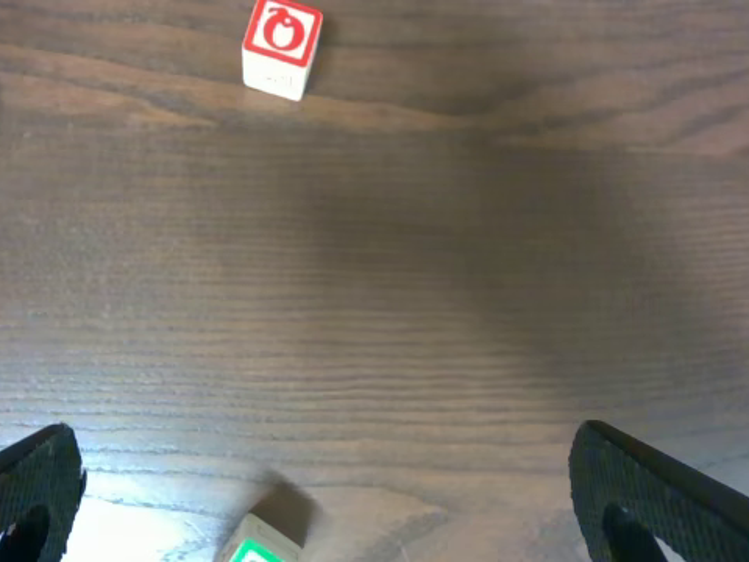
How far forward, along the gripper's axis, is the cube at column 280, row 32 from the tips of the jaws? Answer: 17.4 cm
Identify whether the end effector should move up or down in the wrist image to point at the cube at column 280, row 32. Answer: Up
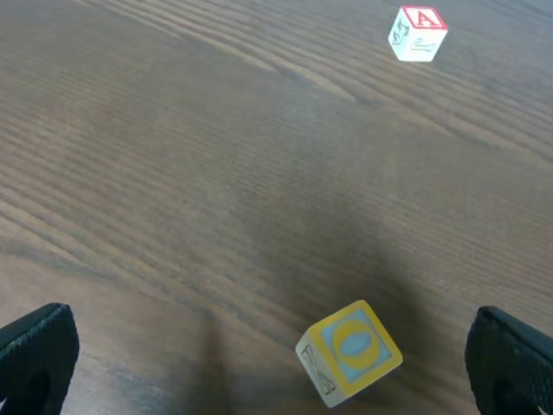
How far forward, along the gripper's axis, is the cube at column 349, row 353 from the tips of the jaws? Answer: 5.1 cm
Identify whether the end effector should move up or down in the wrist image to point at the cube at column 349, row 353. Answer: Down
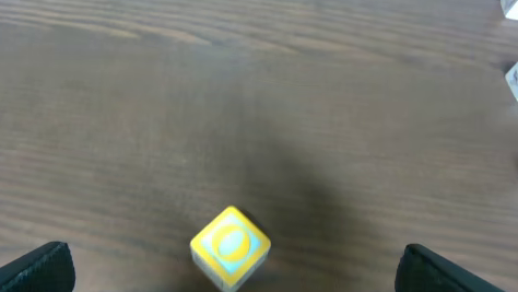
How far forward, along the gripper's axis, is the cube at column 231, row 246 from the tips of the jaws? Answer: 6.2 cm
